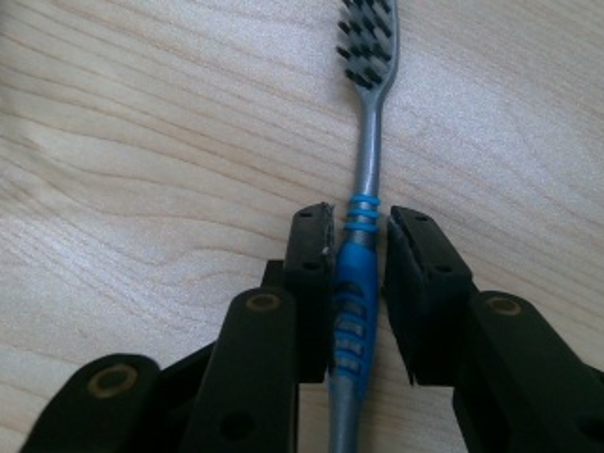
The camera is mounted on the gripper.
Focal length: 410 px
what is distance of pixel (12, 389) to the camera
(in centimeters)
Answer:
11.6
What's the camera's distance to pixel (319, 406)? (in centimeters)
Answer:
11.0
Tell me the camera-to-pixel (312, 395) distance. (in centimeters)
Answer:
11.2
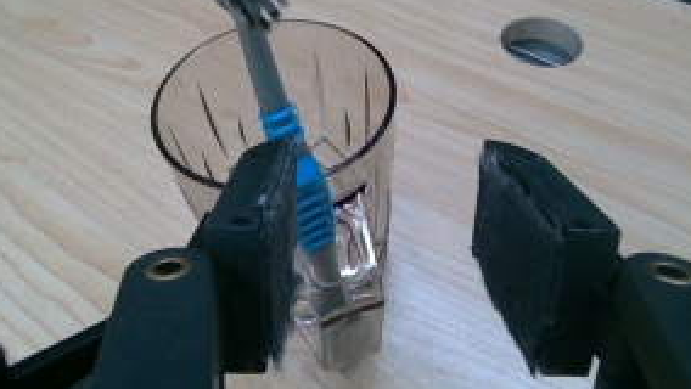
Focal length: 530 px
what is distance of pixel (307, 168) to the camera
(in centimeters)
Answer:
11.0
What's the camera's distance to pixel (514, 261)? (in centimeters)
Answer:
8.8
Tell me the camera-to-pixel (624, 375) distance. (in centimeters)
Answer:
7.0
